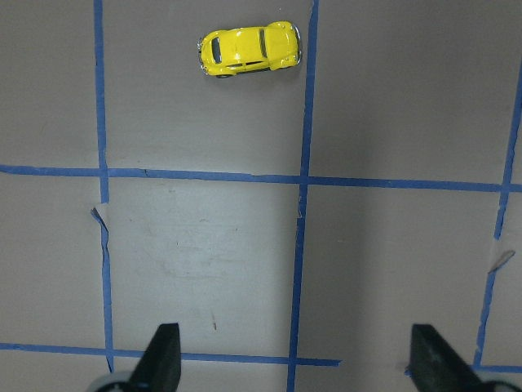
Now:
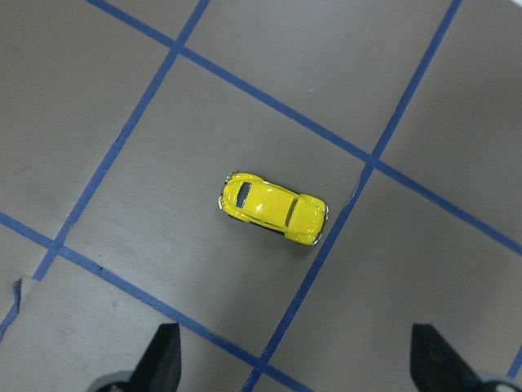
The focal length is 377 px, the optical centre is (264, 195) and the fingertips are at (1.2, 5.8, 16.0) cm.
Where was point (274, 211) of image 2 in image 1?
[248, 49]
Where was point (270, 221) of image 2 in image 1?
[250, 59]
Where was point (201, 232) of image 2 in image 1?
[203, 103]
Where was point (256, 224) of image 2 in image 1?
[242, 72]
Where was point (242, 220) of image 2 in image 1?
[229, 73]
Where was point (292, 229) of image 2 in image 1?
[272, 58]
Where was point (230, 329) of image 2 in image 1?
[266, 165]
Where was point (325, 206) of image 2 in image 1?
[291, 24]
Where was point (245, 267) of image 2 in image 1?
[252, 112]
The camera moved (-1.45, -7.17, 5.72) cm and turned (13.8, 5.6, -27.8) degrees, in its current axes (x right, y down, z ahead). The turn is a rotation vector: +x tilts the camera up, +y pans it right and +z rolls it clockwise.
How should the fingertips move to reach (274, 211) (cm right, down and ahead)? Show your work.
Same point in image 1: (248, 49)
Lens distortion: small
With the camera's turn undone = (248, 49) rotated by (-13.8, -5.6, 27.8) degrees = (259, 143)
Parallax in y = 143 - 211 = -68 px
Pixels from centre = 143 - 195 = -52 px
Depth = (focal length * move down - pixels from centre * move ahead) / parallax = (377 * (-7.17) - (-52) * 5.72) / (-68) = (-2703.09 - (-297.44)) / (-68) = -2405.65 / (-68) = 35.4 cm
Right of the camera = (x - centre x) * depth / focal length = (274 - 264) * 35.4 / 377 = 0.9 cm
Down from the camera = (y - centre y) * depth / focal length = (211 - 195) * 35.4 / 377 = 1.5 cm
Offset = (right, down, depth) - fingertips = (0.9, 1.5, 35.4) - (1.2, 5.8, 16.0) = (-0.3, -4.3, 19.4) cm
Between the fingers? no
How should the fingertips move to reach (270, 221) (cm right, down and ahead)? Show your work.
Same point in image 1: (250, 59)
Lens distortion: small
With the camera's turn undone = (250, 59) rotated by (-13.8, -5.6, 27.8) degrees = (257, 152)
Parallax in y = 152 - 221 = -69 px
Pixels from centre = 152 - 195 = -43 px
Depth = (focal length * move down - pixels from centre * move ahead) / parallax = (377 * (-7.17) - (-43) * 5.72) / (-69) = (-2703.09 - (-245.96)) / (-69) = -2457.13 / (-69) = 35.6 cm
Right of the camera = (x - centre x) * depth / focal length = (270 - 264) * 35.6 / 377 = 0.6 cm
Down from the camera = (y - centre y) * depth / focal length = (221 - 195) * 35.6 / 377 = 2.5 cm
Offset = (right, down, depth) - fingertips = (0.6, 2.5, 35.6) - (1.2, 5.8, 16.0) = (-0.6, -3.3, 19.6) cm
Between the fingers? no
